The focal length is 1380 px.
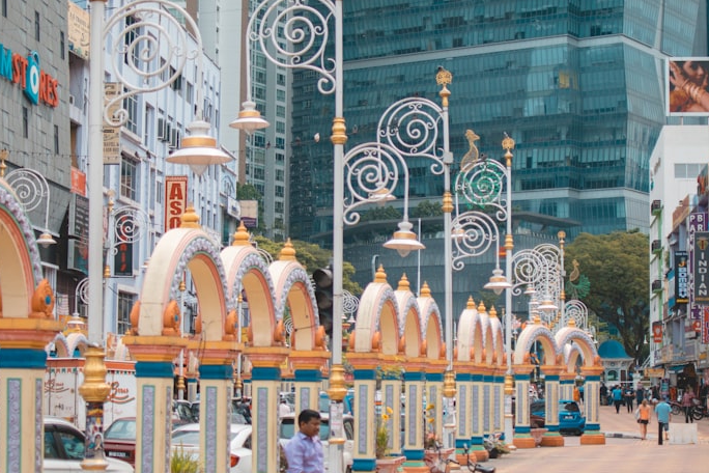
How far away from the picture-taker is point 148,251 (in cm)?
6197

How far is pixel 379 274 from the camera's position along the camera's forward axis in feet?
88.3

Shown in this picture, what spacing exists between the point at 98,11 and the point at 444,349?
17408 millimetres

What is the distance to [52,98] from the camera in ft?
173

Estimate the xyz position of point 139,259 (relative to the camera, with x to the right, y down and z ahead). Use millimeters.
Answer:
(-9497, 1033, 61478)

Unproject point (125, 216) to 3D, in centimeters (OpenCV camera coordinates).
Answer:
(-718, -63, 4377)

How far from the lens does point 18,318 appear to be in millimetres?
13869

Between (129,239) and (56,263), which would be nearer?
(129,239)

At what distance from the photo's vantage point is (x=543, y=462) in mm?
36952

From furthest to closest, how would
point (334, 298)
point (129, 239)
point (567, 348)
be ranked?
1. point (567, 348)
2. point (129, 239)
3. point (334, 298)

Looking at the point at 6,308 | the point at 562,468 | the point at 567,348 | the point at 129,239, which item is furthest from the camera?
the point at 567,348

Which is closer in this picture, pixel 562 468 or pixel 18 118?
pixel 562 468

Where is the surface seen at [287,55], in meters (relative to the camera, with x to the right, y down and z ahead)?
(-1.03, -2.79, 21.39)

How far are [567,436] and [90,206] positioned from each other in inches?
1679

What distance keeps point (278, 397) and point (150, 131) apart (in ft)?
151

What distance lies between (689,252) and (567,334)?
2678 centimetres

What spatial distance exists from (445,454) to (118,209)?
105ft

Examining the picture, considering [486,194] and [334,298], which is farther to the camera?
[486,194]

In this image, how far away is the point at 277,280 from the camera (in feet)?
68.8

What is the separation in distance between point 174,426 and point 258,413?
12.3ft

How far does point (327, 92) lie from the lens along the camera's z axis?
2267cm

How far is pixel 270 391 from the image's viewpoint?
20.2m

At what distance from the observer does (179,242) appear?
663 inches
